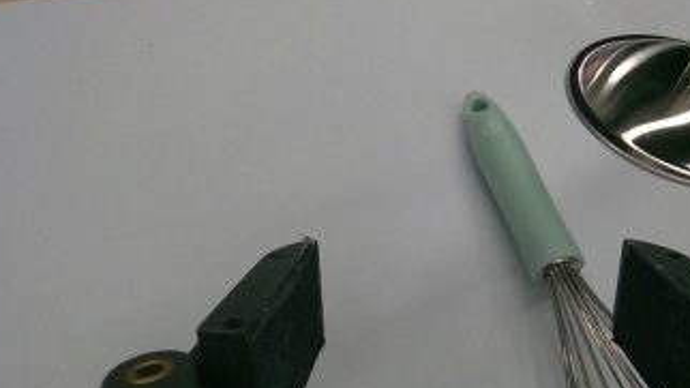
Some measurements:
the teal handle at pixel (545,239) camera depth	18 cm
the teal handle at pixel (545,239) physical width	2 cm
